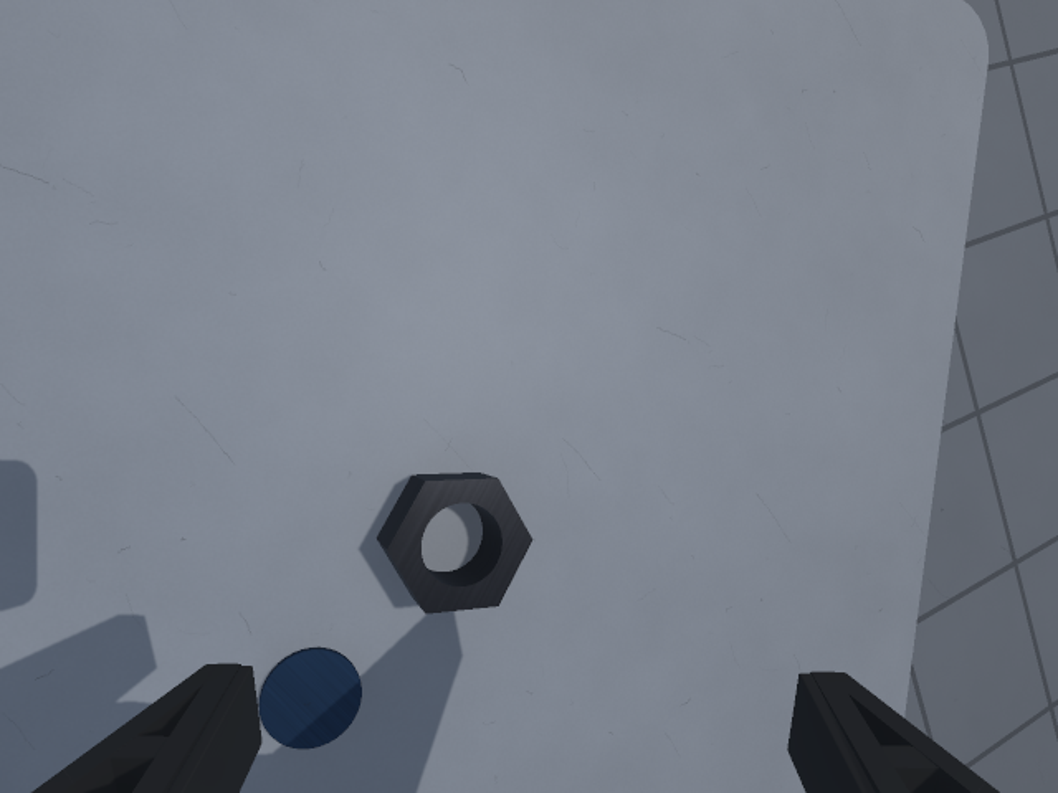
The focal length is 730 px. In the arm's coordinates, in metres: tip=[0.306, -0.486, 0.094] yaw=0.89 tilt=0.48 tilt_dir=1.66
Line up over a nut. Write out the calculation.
Nut: pixel (486, 562)
Where the gripper would land: (415, 583)
Offset right in the picture ≈ 0.019 m
Offset up in the picture ≈ 0.002 m
Picture right, in the arm's axes = (cos(yaw), sin(yaw)) = (cos(0.89), sin(0.89)) = (0.629, 0.777)
Picture up, in the arm's axes = (-sin(yaw), cos(yaw)) = (-0.777, 0.629)
Move = offset right * picture right + offset up * picture up = 0.019 * (0.629, 0.777) + 0.002 * (-0.777, 0.629) = (0.010, 0.016) m
New position = tip + move = (0.306, -0.486) + (0.010, 0.016) = (0.316, -0.470) m
Distance to move = sqrt(0.010^2 + 0.016^2) = 0.019 m
Already lined up (within 0.02 m)? 0.019 < 0.02, so yes
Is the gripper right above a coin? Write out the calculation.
Coin: pixel (309, 698)
Where the gripper would land: (415, 583)
Offset right in the picture ≈ -0.024 m
Offset up in the picture ≈ -0.030 m
Picture right, in the arm's axes = (cos(yaw), sin(yaw)) = (cos(0.89), sin(0.89)) = (0.629, 0.777)
Picture up, in the arm's axes = (-sin(yaw), cos(yaw)) = (-0.777, 0.629)
Move = offset right * picture right + offset up * picture up = -0.024 * (0.629, 0.777) + (-0.030) * (-0.777, 0.629) = (0.008, -0.038) m
New position = tip + move = (0.306, -0.486) + (0.008, -0.038) = (0.314, -0.524) m
Distance to move = sqrt(0.008^2 + (-0.038)^2) = 0.039 m
Lined up (within 0.02 m)? 0.039 >= 0.02, so no
